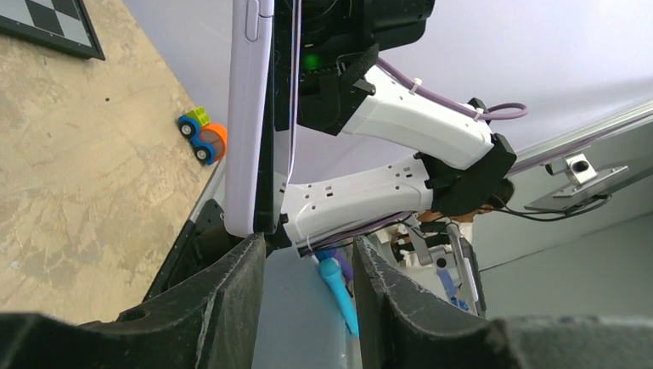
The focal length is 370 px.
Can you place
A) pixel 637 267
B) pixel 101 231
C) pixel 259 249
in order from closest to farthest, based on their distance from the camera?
1. pixel 259 249
2. pixel 101 231
3. pixel 637 267

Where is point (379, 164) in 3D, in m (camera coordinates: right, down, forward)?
(0.115, -0.042, 0.785)

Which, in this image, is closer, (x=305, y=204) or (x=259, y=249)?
(x=259, y=249)

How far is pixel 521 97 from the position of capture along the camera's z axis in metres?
0.705

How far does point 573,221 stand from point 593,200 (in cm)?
274.2

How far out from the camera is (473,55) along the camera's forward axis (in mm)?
668

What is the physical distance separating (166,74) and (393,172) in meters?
0.445

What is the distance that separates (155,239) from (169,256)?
2.9cm

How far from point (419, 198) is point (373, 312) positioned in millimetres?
382

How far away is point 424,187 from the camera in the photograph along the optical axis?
1.483 ft

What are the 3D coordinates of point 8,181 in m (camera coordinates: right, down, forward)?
(-0.287, -0.003, 0.326)

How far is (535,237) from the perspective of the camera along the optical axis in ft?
9.659

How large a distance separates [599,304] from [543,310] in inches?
13.87

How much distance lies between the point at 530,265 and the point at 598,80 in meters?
2.694

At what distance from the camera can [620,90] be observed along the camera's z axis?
27.31 inches

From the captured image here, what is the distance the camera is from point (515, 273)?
2967 mm

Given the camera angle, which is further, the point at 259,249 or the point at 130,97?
the point at 130,97

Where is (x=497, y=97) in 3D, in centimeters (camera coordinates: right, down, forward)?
(33.3, -16.9, 70.6)

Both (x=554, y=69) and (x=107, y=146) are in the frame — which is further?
(x=554, y=69)

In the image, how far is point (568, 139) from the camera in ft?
2.354

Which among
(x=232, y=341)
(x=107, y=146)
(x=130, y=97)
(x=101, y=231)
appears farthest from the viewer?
(x=130, y=97)

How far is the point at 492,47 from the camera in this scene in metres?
0.661

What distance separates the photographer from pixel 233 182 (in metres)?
0.130
